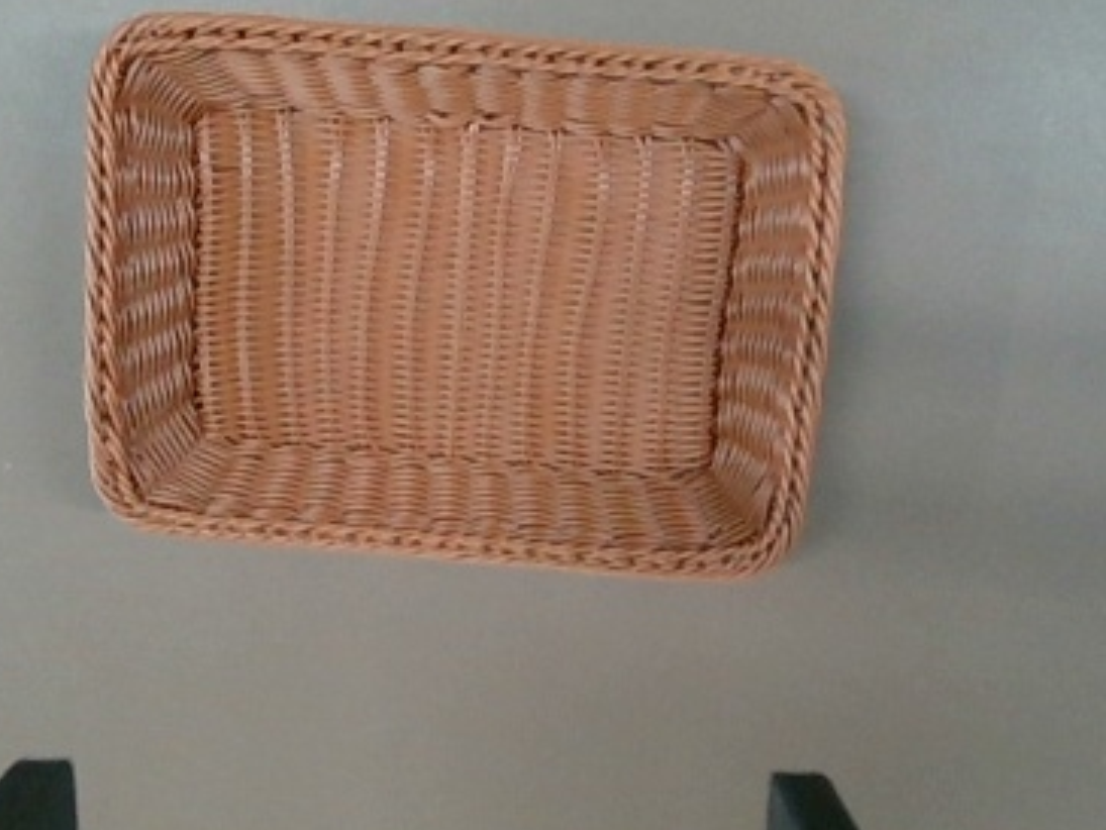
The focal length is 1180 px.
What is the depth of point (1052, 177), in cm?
59.1
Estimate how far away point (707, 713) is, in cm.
65.0
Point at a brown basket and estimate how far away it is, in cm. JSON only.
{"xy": [459, 295], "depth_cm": 60.3}
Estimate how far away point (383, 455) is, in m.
0.62
